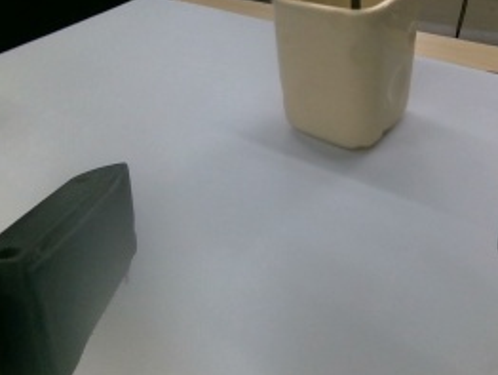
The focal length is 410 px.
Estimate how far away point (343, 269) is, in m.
0.234
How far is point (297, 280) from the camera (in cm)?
23.1
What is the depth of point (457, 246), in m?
0.239
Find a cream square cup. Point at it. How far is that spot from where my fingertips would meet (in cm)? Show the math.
Where the fingertips would meet: at (313, 176), depth ≈ 11.2 cm
Cream square cup: at (344, 46), depth ≈ 25.7 cm
Ahead = object depth - fingertip depth = 25.7 - 11.2 = 14.5 cm
Right of the fingertips ≈ 3.1 cm
Down from the fingertips ≈ -7.2 cm
Distance = √(ahead² + right² + down²) = √(14.5² + 3.1² + (-7.2)²) = 16.5 cm
